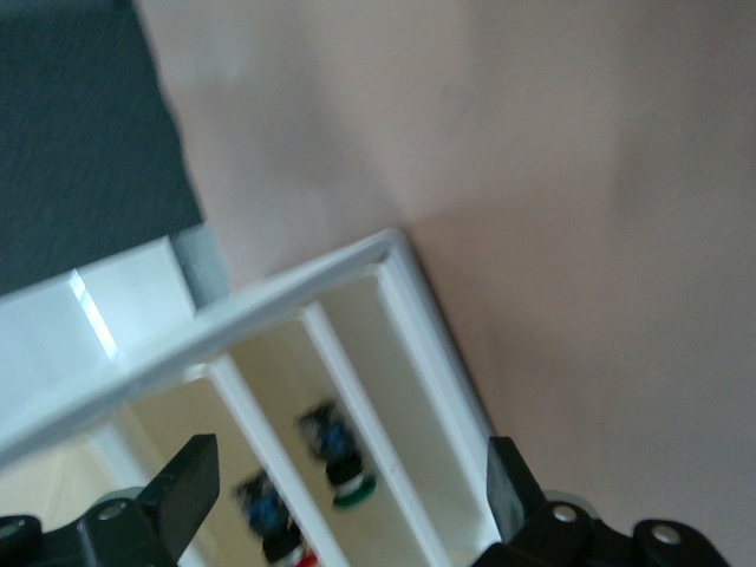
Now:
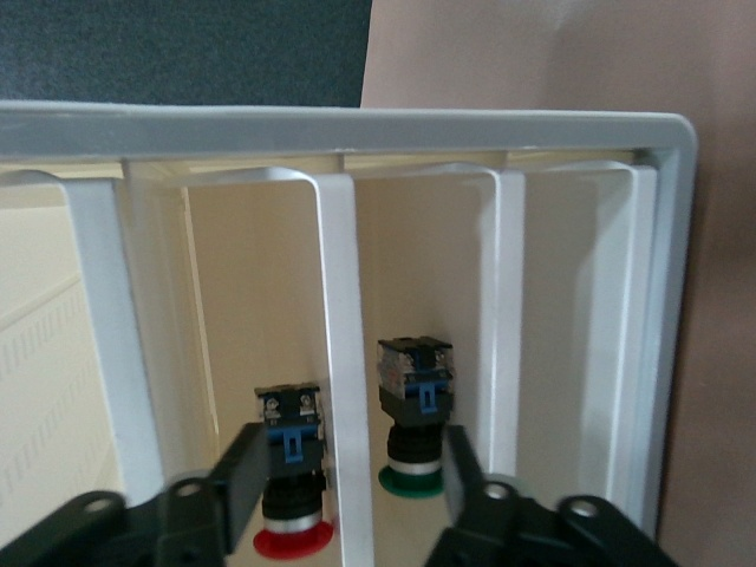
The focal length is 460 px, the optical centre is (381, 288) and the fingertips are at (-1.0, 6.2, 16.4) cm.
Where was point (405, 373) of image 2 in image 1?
[316, 431]
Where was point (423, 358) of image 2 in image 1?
[323, 416]
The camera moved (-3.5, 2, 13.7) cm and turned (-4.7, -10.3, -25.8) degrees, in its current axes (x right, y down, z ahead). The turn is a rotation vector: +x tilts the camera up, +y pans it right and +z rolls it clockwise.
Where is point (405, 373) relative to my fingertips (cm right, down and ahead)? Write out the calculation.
Same point in image 1: (316, 431)
Lens distortion: small
With the camera's turn undone = (316, 431) rotated by (4.7, 10.3, 25.8) degrees = (352, 367)
Shift in x = 352 - 405 = -53 px
Pixels from centre = 352 - 381 = -29 px
Depth = (focal length * move right - pixels from centre * move ahead) / shift = (460 * (-3.5) - (-29) * 13.7) / (-53) = (-1610 - (-397.3)) / (-53) = -1212.7 / (-53) = 22.9 cm
Right of the camera = (x - centre x) * depth / focal length = (405 - 381) * 22.9 / 460 = 1.2 cm
Down from the camera = (y - centre y) * depth / focal length = (373 - 288) * 22.9 / 460 = 4.2 cm
Offset = (right, down, depth) - fingertips = (1.2, 4.2, 22.9) - (-1.0, 6.2, 16.4) = (2.2, -2.0, 6.5) cm
If I closed now, would that point be between the fingertips? no
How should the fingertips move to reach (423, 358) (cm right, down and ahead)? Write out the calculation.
Same point in image 1: (323, 416)
Lens distortion: small
With the camera's turn undone = (323, 416) rotated by (4.7, 10.3, 25.8) degrees = (364, 357)
Shift in x = 364 - 423 = -59 px
Pixels from centre = 364 - 381 = -17 px
Depth = (focal length * move right - pixels from centre * move ahead) / shift = (460 * (-3.5) - (-17) * 13.7) / (-59) = (-1610 - (-232.9)) / (-59) = -1377.1 / (-59) = 23.3 cm
Right of the camera = (x - centre x) * depth / focal length = (423 - 381) * 23.3 / 460 = 2.1 cm
Down from the camera = (y - centre y) * depth / focal length = (358 - 288) * 23.3 / 460 = 3.5 cm
Offset = (right, down, depth) - fingertips = (2.1, 3.5, 23.3) - (-1.0, 6.2, 16.4) = (3.1, -2.7, 6.9) cm
If I closed now, would that point be between the fingertips? no
